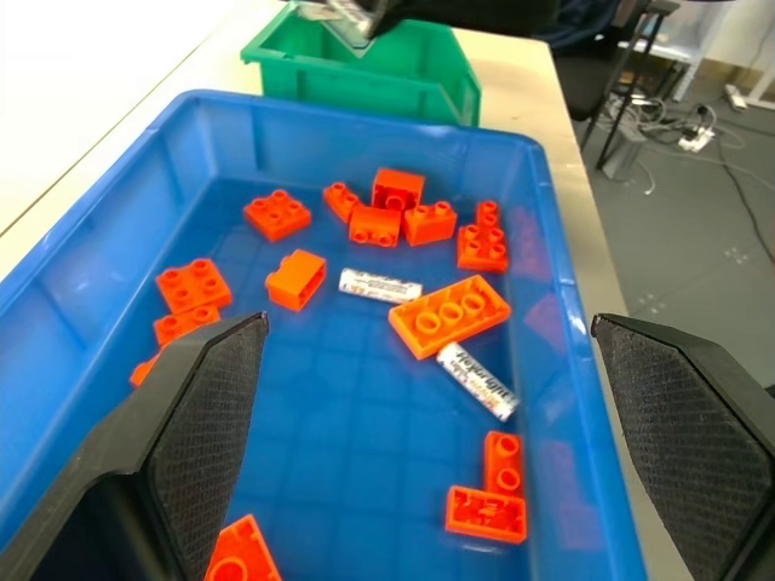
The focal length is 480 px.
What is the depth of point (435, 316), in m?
0.247
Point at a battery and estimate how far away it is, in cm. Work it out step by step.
Position in the image: (455, 360)
Endpoints: (442, 348), (512, 412)
Span in pixels = √((512 - 442)² + (412 - 348)²) = 95 px
Real span ≈ 4.4 cm
Distance = focal length × real span / span in pixels = 480 × 4.4 / 95 = 22.2 cm
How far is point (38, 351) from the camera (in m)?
0.188
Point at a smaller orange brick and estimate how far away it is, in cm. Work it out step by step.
Position in the image: (299, 275)
Endpoints: (276, 303), (314, 256)
Span in pixels = √((314 - 276)² + (303 - 256)²) = 60 px
Real span ≈ 3.3 cm
Distance = focal length × real span / span in pixels = 480 × 3.3 / 60 = 26.4 cm
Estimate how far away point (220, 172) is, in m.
0.325
